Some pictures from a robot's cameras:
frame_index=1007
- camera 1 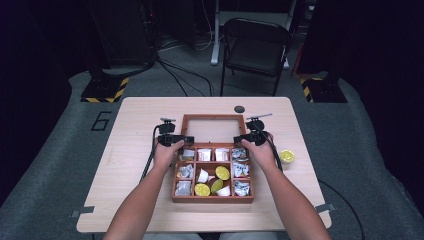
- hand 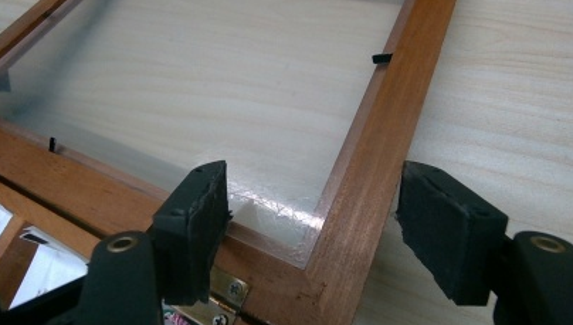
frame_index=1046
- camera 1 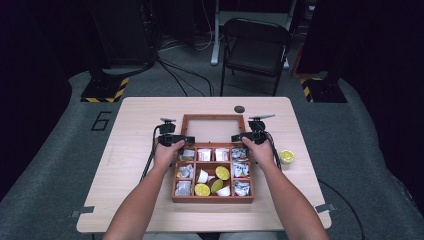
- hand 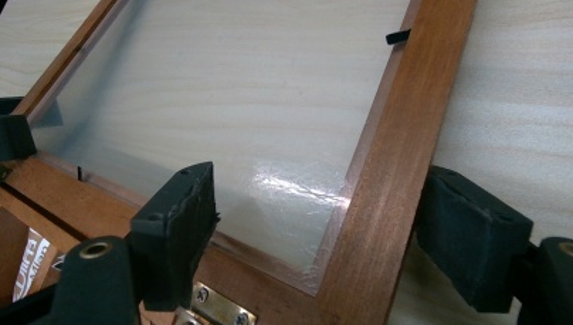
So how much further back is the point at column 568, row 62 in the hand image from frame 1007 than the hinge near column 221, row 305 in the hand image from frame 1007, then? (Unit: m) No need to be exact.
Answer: Roughly 0.05 m.
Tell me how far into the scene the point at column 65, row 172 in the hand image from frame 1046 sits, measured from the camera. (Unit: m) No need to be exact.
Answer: I'd estimate 0.15 m.
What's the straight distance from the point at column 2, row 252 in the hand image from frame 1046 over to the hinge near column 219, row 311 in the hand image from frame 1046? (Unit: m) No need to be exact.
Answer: Just about 0.15 m.
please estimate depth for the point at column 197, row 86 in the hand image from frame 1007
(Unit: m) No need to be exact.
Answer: The camera is 0.19 m from the point at column 197, row 86 in the hand image from frame 1007.
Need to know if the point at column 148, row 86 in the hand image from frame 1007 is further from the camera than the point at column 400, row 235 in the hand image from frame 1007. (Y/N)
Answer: Y
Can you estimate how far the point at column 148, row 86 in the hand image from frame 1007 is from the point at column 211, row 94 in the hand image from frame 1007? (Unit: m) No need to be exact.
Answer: Somewhere around 0.05 m.
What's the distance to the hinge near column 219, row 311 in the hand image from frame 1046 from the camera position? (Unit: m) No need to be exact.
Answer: The camera is 0.08 m from the hinge near column 219, row 311 in the hand image from frame 1046.
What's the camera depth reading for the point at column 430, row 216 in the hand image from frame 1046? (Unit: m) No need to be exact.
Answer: Roughly 0.08 m.
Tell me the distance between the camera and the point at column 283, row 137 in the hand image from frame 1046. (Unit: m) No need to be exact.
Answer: Estimated at 0.15 m.
